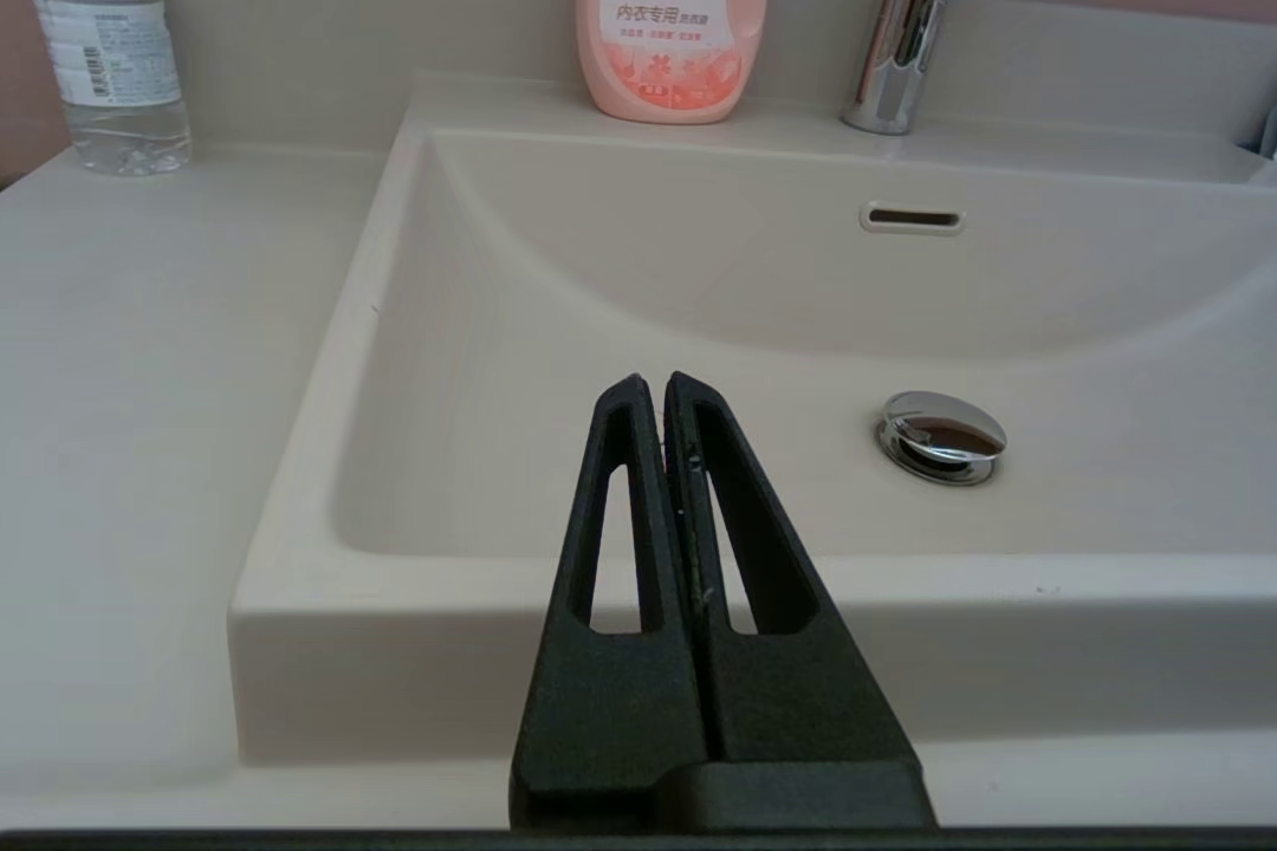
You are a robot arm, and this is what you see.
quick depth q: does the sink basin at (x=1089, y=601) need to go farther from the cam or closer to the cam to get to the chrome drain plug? Farther.
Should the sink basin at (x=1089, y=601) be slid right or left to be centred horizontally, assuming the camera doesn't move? Left.
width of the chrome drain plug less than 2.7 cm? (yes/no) No.
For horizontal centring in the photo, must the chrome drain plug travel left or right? Left.
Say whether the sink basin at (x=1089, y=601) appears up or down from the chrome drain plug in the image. Down.
